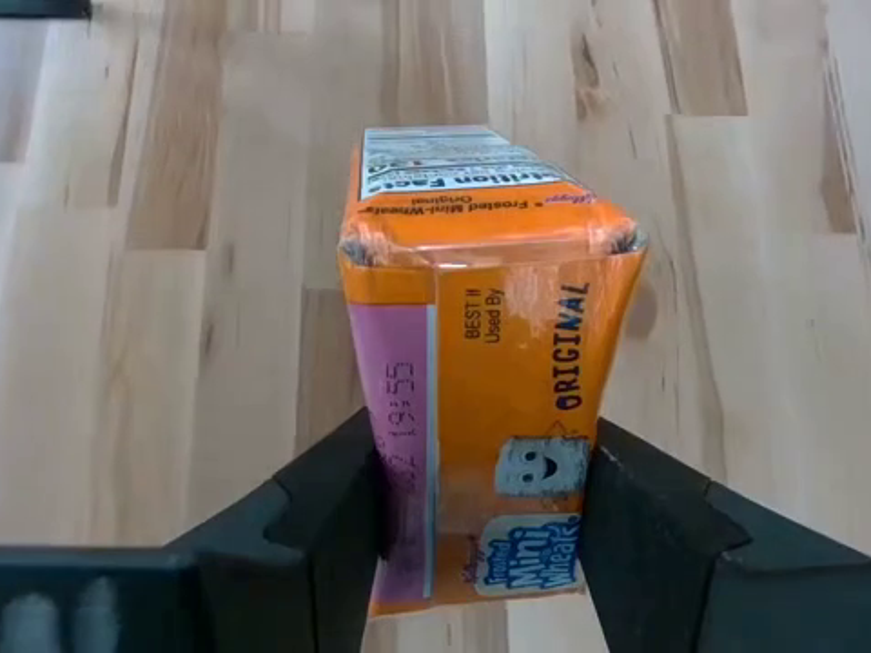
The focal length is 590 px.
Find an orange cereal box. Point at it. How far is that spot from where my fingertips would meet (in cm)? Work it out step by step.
Where the fingertips would meet: at (481, 434), depth ≈ 11.0 cm
Orange cereal box: at (489, 254), depth ≈ 7.7 cm
Ahead = object depth - fingertip depth = 7.7 - 11.0 = -3.3 cm
Right of the fingertips ≈ -0.2 cm
Down from the fingertips ≈ -2.9 cm
Total distance = sqrt(ahead^2 + right^2 + down^2) = sqrt((-3.3)^2 + (-0.2)^2 + (-2.9)^2) = 4.4 cm
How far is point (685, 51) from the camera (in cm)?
30.4
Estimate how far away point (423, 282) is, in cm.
7.7
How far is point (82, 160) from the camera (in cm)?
27.8
